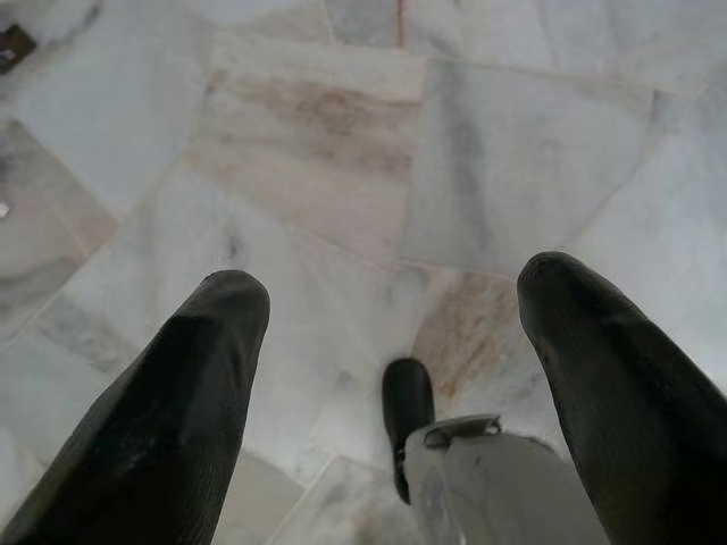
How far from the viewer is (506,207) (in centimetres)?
67.2

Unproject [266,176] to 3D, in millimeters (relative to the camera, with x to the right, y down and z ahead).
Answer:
(-149, -142, 686)

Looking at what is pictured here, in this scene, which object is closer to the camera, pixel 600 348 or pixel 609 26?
pixel 600 348

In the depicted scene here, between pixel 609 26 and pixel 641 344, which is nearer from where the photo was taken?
pixel 641 344

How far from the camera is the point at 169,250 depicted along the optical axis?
680 mm

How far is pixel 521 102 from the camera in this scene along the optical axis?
0.686 metres

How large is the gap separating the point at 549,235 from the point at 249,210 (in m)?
0.437

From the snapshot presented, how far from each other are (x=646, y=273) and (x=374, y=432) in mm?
450

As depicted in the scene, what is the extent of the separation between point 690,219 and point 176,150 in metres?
0.762

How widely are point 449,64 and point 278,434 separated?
59.3 cm

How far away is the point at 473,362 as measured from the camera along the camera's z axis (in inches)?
25.62

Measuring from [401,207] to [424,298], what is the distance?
0.135 metres

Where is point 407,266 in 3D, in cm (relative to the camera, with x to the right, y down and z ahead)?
(5.7, -0.9, 66.5)

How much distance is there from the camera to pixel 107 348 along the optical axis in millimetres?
669

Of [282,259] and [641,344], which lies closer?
[641,344]

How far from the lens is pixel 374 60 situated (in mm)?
698

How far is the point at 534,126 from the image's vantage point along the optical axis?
0.683 meters

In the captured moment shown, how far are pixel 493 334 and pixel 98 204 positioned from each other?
610 mm

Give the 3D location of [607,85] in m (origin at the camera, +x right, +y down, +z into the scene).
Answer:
(0.357, -0.279, 0.687)

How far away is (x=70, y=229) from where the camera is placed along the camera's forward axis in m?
0.686

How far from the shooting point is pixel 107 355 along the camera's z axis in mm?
668
